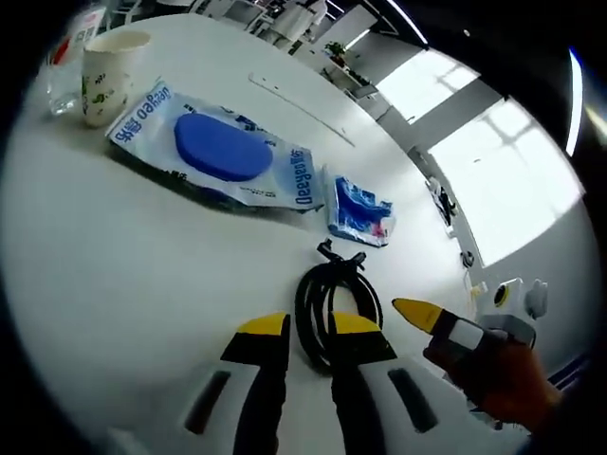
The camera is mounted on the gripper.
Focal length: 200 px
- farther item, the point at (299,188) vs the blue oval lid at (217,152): The point at (299,188)
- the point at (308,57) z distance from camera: 2.149 m
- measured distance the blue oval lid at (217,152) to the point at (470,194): 2.600 m
